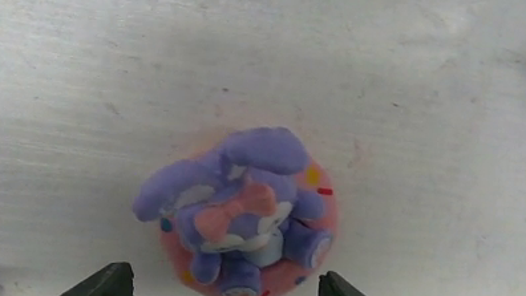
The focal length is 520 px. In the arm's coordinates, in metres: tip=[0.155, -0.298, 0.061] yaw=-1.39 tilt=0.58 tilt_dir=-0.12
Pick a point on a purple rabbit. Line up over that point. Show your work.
Purple rabbit: at (235, 206)
Going straight down, the gripper lands at: (214, 253)
Error right in the picture: about 0.004 m
Error up in the picture: about 0.021 m
Picture right, in the arm's axes = (cos(yaw), sin(yaw)) = (cos(-1.39), sin(-1.39)) = (0.180, -0.984)
Picture up, in the arm's axes = (-sin(yaw), cos(yaw)) = (0.984, 0.180)
Move = error right * picture right + error up * picture up = 0.004 * (0.180, -0.984) + 0.021 * (0.984, 0.180) = (0.021, 0.000) m
Target = tip + move = (0.155, -0.298) + (0.021, 0.000) = (0.176, -0.298) m
Distance to move = sqrt(0.021^2 + 0.000^2) = 0.021 m
Lined up already (within 0.02 m)? 0.021 >= 0.02, so no
